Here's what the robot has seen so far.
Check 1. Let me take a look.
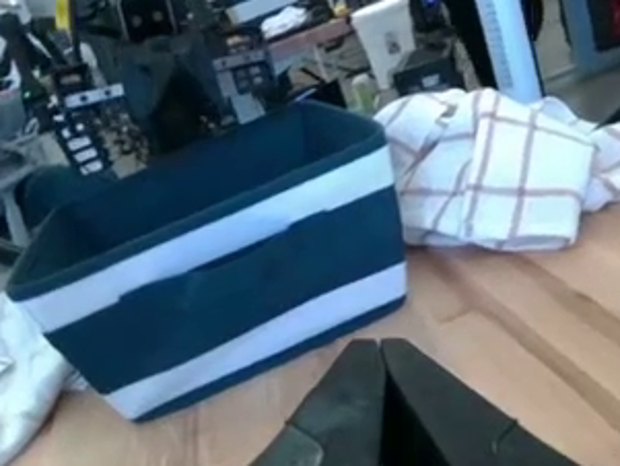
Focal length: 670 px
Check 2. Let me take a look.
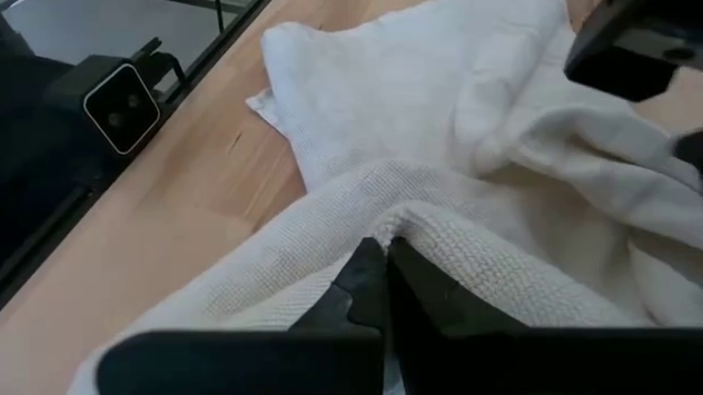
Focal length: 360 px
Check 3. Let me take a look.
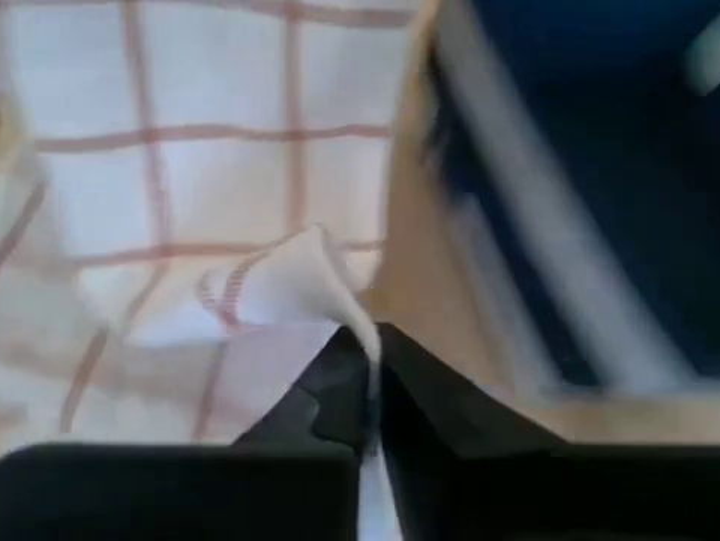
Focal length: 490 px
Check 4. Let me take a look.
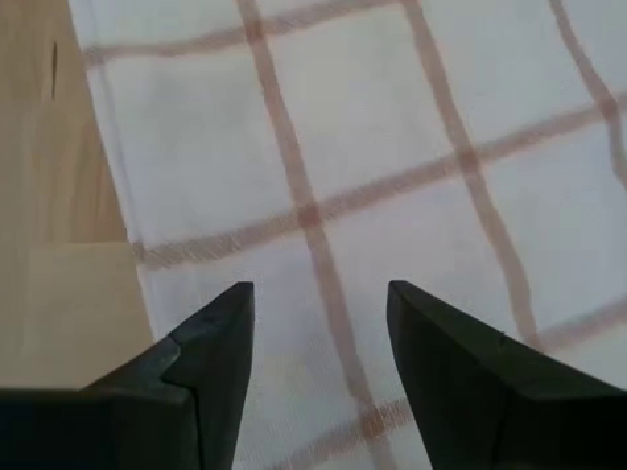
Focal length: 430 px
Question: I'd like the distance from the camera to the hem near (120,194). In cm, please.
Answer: 12.5

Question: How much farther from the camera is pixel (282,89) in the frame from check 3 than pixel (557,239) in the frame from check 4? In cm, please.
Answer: 10.0

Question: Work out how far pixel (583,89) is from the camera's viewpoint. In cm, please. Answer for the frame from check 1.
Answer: 325.6

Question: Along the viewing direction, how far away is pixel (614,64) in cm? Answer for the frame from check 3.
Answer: 42.3

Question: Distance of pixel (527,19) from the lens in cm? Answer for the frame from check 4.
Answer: 15.8

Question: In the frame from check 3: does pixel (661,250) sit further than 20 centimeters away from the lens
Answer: yes

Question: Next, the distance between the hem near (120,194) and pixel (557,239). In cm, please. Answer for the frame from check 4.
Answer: 13.9

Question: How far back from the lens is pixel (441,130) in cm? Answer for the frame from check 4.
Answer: 14.5

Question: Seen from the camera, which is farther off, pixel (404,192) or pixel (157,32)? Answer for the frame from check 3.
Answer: pixel (404,192)

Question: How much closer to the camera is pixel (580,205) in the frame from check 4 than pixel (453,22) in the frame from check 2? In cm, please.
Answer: 16.6

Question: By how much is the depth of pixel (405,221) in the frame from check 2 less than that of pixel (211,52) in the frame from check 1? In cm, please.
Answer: 47.2

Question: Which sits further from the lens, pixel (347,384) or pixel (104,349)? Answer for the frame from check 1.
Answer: pixel (104,349)

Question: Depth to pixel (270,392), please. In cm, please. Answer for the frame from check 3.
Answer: 25.3

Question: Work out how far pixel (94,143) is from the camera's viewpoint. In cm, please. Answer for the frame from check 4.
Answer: 12.6

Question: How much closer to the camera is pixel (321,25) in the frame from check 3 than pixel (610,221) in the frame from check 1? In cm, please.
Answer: 26.3

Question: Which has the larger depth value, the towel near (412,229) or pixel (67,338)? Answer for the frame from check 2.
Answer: pixel (67,338)

